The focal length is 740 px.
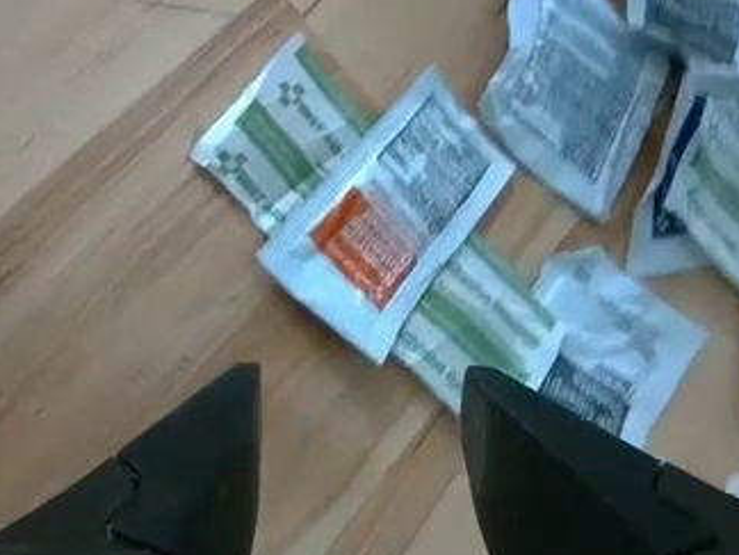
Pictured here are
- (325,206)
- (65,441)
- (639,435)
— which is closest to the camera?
(65,441)

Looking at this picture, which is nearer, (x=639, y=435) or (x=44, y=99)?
(x=44, y=99)

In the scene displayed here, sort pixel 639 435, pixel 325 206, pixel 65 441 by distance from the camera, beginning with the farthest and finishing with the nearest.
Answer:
pixel 639 435, pixel 325 206, pixel 65 441

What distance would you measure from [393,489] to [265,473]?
1.13 inches

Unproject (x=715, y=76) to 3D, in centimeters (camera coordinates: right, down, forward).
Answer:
(9.3, -5.5, 21.0)

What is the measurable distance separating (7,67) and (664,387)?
165 mm

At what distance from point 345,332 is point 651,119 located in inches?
4.16

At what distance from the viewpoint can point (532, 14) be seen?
18.1cm

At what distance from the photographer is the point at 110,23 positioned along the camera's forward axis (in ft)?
0.425

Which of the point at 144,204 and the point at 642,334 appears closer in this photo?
the point at 144,204

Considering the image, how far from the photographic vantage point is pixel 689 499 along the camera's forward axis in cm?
6.8

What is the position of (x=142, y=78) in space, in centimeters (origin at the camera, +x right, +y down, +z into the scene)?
(-4.2, -3.7, 13.2)

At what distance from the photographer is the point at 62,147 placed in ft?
0.405

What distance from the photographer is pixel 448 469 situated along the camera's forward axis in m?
0.159

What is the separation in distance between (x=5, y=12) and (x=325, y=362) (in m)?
0.086

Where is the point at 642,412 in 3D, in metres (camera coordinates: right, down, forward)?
(0.065, 0.033, 0.187)

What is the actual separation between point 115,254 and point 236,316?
0.025m

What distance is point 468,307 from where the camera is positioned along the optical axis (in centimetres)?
16.2

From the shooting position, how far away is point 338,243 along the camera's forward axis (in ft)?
0.487

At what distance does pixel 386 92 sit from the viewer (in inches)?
6.28

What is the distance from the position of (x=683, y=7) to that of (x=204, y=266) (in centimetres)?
15.3

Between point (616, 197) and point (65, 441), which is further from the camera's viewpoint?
point (616, 197)

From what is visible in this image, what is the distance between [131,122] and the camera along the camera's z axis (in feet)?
0.427
